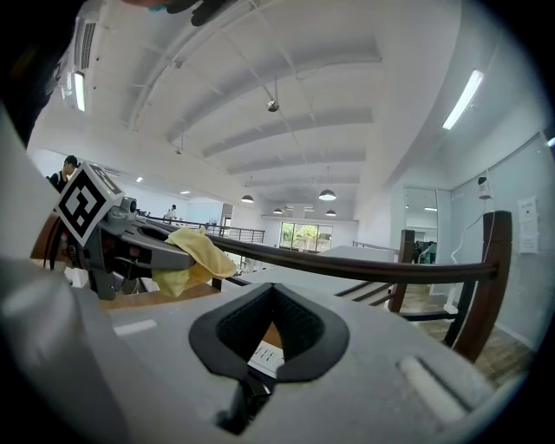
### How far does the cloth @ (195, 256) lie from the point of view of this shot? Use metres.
0.16 meters

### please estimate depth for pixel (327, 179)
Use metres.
5.17 meters

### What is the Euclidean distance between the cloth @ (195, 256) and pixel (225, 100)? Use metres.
3.38 meters

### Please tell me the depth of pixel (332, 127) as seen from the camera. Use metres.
2.72 meters

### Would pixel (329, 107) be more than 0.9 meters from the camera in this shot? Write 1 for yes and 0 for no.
1

